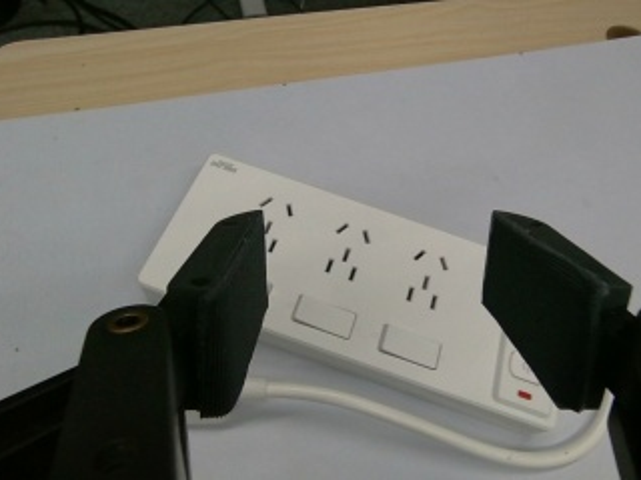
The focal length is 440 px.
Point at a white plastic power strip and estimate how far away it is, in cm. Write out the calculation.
Position in the image: (343, 301)
Edges: (341, 366), (394, 215)
Apparent size = sqrt((394 - 341)**2 + (366 - 215)**2) = 160 px
True size ~ 8.6 cm
Depth = focal length * true size / apparent size = 440 * 8.6 / 160 = 23.6 cm
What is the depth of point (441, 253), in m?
0.234
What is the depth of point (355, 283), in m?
0.221
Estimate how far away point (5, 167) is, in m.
0.252
